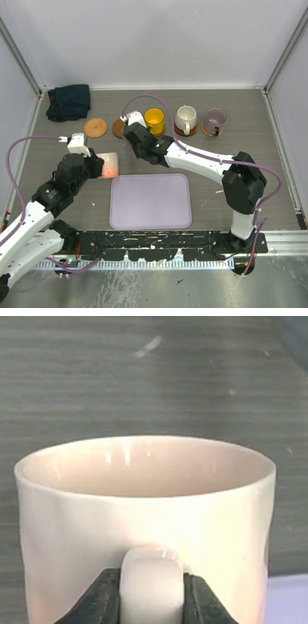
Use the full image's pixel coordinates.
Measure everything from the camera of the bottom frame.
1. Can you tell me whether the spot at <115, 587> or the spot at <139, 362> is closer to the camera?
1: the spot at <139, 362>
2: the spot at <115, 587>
2
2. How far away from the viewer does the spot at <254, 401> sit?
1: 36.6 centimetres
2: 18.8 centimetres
1
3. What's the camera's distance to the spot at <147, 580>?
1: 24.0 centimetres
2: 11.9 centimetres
2
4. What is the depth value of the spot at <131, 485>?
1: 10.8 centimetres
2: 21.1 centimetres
2
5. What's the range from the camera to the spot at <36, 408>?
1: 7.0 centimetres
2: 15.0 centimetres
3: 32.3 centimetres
3
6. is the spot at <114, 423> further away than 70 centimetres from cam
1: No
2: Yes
1
